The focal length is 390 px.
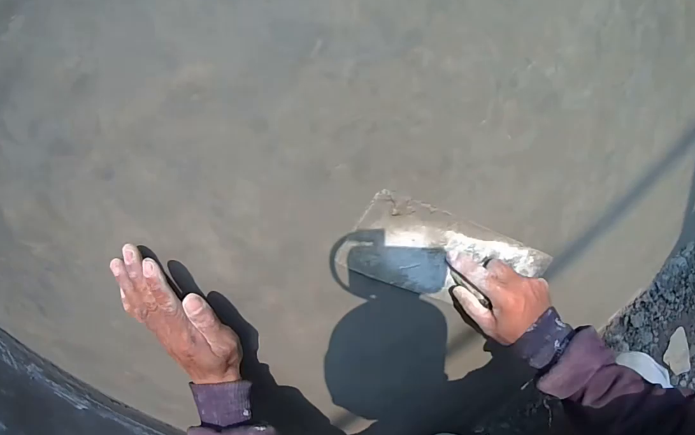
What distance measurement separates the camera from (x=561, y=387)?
0.325 metres

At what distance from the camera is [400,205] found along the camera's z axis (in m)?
0.346

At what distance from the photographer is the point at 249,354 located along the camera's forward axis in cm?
40.3

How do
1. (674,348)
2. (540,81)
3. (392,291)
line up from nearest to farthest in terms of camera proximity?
(540,81)
(392,291)
(674,348)

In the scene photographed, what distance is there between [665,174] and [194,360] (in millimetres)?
716

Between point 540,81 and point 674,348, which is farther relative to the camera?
point 674,348

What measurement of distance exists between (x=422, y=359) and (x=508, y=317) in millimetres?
197

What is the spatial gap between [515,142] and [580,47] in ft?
0.394

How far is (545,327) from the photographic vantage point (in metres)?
0.355

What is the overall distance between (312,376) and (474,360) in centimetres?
27.6

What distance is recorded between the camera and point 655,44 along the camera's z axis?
332 millimetres

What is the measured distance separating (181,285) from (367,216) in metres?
0.179

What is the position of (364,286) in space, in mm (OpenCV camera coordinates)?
(17, 71, 400)

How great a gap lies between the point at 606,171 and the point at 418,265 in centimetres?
28.5

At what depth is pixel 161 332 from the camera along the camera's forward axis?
0.302 metres

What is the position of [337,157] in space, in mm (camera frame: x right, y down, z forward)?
(-8, -47, 307)

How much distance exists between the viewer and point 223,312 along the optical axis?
0.357 m

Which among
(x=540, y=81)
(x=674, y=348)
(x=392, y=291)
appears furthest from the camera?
(x=674, y=348)

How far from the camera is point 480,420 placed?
75.5 cm

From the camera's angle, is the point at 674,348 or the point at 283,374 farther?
the point at 674,348

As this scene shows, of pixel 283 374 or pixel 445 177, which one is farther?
pixel 283 374

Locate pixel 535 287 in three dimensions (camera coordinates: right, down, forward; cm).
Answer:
(19.7, 7.5, 37.6)

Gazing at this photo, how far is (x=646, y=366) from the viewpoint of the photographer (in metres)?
0.485
